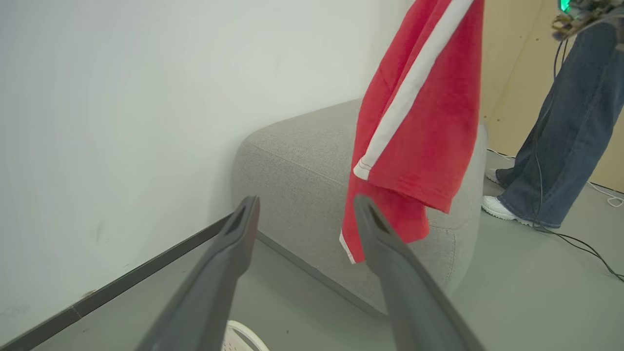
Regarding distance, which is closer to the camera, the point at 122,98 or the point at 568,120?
the point at 122,98

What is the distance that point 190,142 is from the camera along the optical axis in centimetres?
53.5

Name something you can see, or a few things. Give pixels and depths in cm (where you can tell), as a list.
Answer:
- hanging garment (419, 122)
- white shoe (497, 207): 96.9 cm
- seat (297, 160): 50.6 cm

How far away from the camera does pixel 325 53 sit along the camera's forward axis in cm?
79.2

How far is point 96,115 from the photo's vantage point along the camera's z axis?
14.80 inches

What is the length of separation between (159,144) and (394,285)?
53.4 cm

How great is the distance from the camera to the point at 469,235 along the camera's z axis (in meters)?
0.41

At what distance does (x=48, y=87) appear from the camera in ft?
1.03

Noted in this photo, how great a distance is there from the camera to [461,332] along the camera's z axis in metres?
0.06

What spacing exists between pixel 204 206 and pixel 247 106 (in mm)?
297

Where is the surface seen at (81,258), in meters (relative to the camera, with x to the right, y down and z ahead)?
(-0.446, 0.172, 0.441)

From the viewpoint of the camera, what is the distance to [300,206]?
0.50 m

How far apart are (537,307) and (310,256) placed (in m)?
0.69

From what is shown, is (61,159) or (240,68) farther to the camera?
(240,68)

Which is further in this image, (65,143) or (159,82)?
(159,82)

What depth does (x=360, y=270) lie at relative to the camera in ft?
1.50

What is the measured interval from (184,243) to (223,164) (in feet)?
0.79

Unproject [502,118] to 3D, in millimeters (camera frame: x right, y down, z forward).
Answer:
(1299, -351, 1602)
